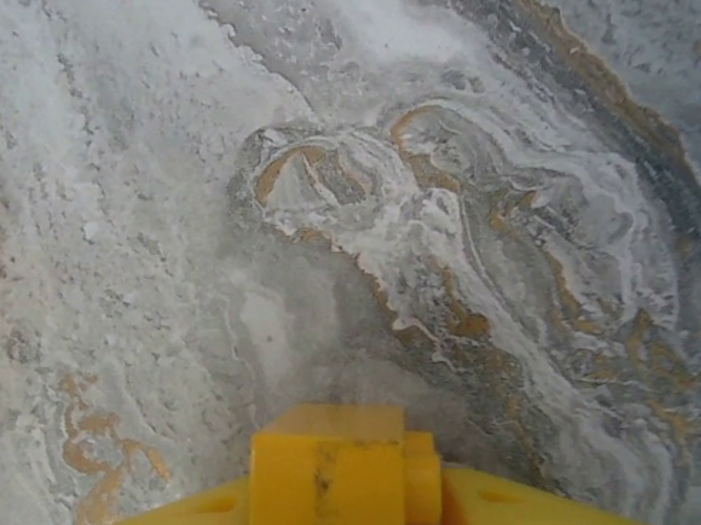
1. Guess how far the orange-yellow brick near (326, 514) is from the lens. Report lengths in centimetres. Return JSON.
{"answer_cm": 6.6}
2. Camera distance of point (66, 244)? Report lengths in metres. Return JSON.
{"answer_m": 0.107}
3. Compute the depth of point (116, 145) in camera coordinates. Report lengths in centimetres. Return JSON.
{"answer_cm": 10.8}
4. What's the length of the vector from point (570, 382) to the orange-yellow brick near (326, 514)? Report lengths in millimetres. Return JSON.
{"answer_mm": 51}
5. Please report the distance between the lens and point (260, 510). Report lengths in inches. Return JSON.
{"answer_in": 2.6}
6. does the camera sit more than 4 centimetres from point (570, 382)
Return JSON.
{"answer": true}
